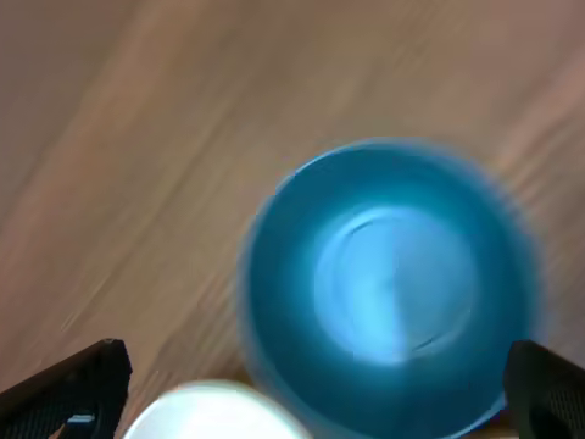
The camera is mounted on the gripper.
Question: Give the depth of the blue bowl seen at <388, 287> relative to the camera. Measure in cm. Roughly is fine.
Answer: 27cm

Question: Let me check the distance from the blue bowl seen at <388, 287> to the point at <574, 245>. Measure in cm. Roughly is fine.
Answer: 12cm

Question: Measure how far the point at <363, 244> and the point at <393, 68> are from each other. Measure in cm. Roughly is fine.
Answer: 13cm

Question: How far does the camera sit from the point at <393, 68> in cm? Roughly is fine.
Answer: 29cm

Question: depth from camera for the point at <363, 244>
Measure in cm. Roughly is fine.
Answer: 28cm

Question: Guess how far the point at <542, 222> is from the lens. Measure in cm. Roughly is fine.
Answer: 24cm

